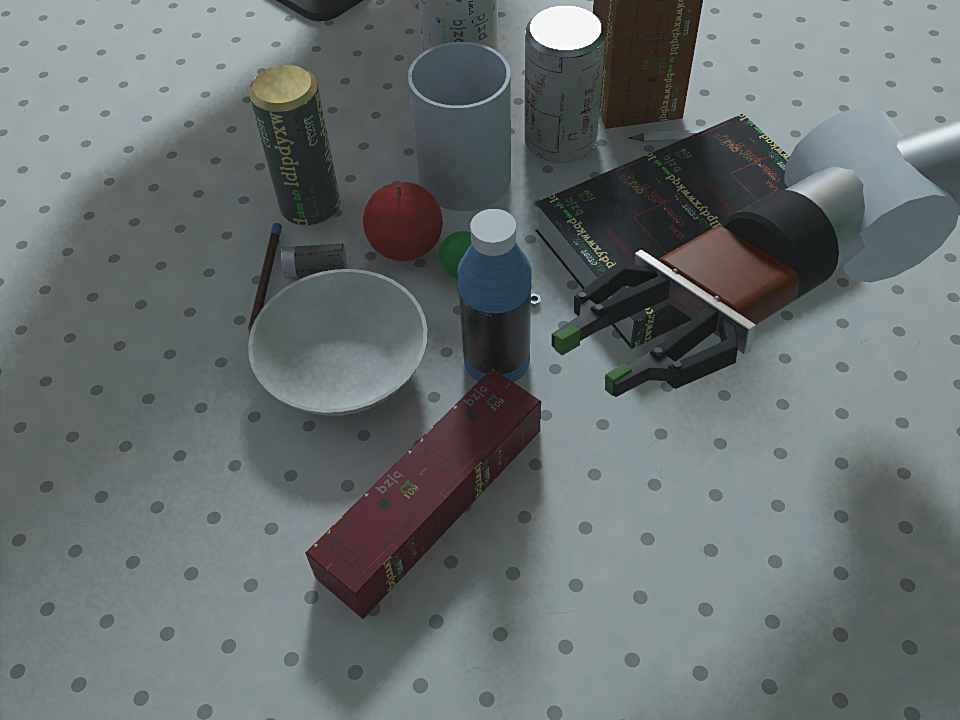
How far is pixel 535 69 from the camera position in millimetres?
834

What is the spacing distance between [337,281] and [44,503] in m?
0.27

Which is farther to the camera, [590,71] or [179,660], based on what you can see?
[590,71]

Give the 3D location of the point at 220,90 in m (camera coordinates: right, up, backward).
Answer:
(-0.252, 0.261, -0.981)

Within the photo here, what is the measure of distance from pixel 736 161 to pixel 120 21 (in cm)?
64.8

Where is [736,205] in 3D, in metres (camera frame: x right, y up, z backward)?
(0.209, 0.126, -0.825)

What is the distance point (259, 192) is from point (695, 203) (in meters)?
0.38

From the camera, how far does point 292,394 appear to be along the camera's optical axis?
2.473 ft

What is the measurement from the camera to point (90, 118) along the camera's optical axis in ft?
3.16

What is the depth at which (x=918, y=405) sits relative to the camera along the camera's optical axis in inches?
29.46

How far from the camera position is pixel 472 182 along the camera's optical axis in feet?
2.79

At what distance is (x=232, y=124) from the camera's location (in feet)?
3.12

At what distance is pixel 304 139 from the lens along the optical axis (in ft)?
2.60

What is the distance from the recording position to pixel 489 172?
0.85 m

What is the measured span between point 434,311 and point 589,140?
22.1 cm

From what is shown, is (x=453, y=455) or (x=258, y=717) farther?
(x=453, y=455)

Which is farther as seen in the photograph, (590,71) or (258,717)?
(590,71)
